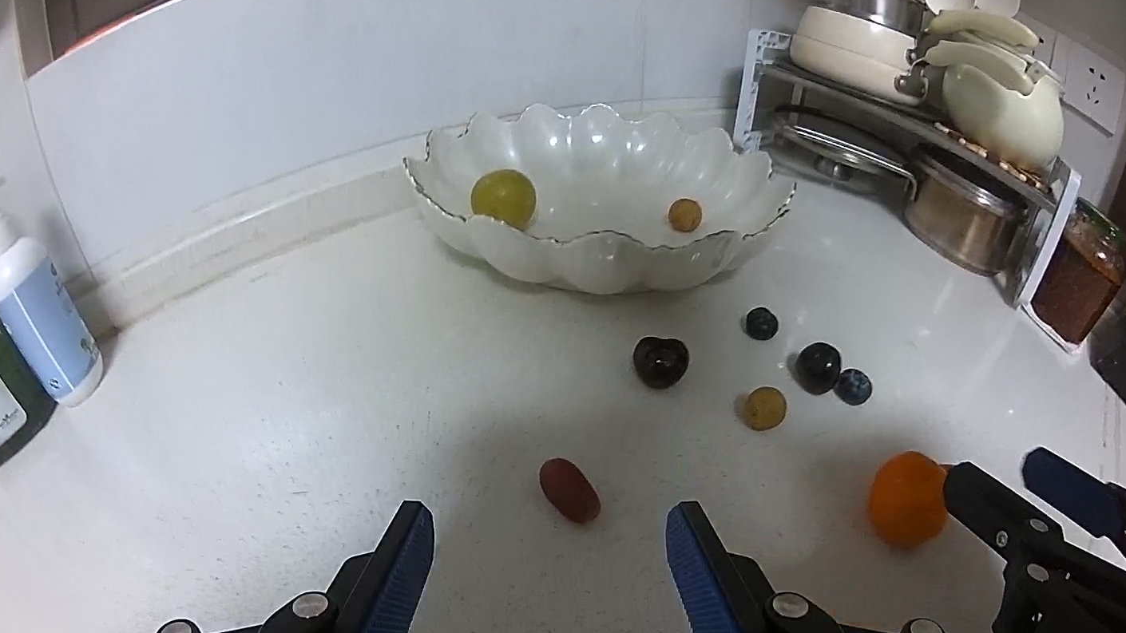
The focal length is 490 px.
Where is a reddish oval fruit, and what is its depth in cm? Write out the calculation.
Location: (565, 485)
Endpoints: (544, 462), (593, 519)
Span in the image = sqrt((593 - 544)^2 + (519 - 462)^2) = 75 px
True span: about 3.2 cm
Depth = focal length * true span / span in the image = 490 * 3.2 / 75 = 20.9 cm
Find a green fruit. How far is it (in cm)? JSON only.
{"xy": [504, 194], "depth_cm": 33.2}
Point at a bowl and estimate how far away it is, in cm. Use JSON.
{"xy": [605, 176], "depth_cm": 43.1}
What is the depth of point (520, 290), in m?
0.324
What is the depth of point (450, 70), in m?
0.369
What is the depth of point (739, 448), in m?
0.232
